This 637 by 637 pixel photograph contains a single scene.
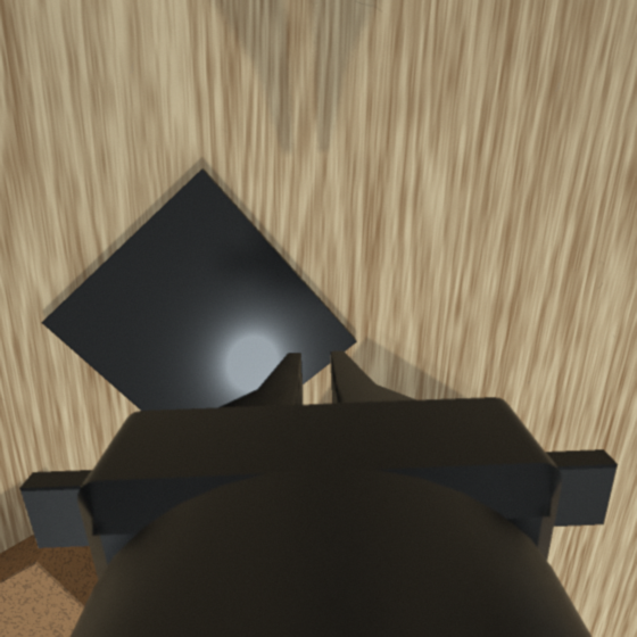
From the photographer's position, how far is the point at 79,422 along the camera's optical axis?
23.6 cm

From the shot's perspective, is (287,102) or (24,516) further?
(24,516)

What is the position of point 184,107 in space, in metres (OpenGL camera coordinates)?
(-0.055, 0.086, -0.191)

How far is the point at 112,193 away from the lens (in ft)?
0.661

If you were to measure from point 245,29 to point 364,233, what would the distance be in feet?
0.308

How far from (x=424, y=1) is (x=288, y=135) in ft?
0.239

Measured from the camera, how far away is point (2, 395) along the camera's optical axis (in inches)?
9.06

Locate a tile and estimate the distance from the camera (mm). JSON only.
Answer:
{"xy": [196, 308], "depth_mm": 215}

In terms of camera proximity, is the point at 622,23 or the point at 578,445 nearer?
the point at 622,23

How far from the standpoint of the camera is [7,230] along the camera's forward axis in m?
0.205

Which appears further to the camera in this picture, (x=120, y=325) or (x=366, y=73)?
(x=120, y=325)

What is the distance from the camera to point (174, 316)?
0.216 metres

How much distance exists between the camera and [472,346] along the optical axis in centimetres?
23.0

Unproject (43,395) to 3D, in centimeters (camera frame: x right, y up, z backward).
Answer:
(-13.5, -3.8, -23.1)

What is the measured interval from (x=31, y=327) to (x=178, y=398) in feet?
0.247

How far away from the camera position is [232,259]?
0.682 feet

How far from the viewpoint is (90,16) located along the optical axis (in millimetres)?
180

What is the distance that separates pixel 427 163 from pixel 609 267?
0.101 metres
